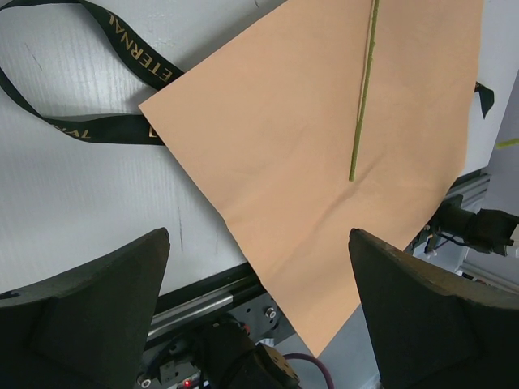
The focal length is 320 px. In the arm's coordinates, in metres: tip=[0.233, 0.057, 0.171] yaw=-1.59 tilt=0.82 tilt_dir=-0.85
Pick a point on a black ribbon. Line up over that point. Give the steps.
Black ribbon: pixel (147, 64)
Where the gripper would land: (138, 165)
Error right in the picture ≈ 0.014 m
Error up in the picture ≈ 0.075 m
Picture right, in the arm's axes = (cos(yaw), sin(yaw)) = (cos(-1.59), sin(-1.59)) = (-0.019, -1.000)
Picture up, in the arm's axes = (-sin(yaw), cos(yaw)) = (1.000, -0.019)
Move = error right × picture right + error up × picture up = 0.014 × (-0.019, -1.000) + 0.075 × (1.000, -0.019) = (0.075, -0.015) m
Goal = tip + move = (0.233, 0.057) + (0.075, -0.015) = (0.308, 0.042) m
Distance to move = √(0.075² + (-0.015)²) = 0.076 m
Lined up before the move (within 0.02 m)? 0.076 ≥ 0.02, so no
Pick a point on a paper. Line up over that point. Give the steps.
Paper: pixel (256, 123)
Where the gripper would land: (138, 165)
Error right in the picture ≈ 0.113 m
Error up in the picture ≈ 0.024 m
Picture right, in the arm's axes = (cos(yaw), sin(yaw)) = (cos(-1.59), sin(-1.59)) = (-0.019, -1.000)
Picture up, in the arm's axes = (-sin(yaw), cos(yaw)) = (1.000, -0.019)
Move = error right × picture right + error up × picture up = 0.113 × (-0.019, -1.000) + 0.024 × (1.000, -0.019) = (0.022, -0.113) m
Goal = tip + move = (0.233, 0.057) + (0.022, -0.113) = (0.255, -0.056) m
Distance to move = √(0.022² + (-0.113)²) = 0.115 m
Lined up before the move (within 0.02 m)? 0.115 ≥ 0.02, so no
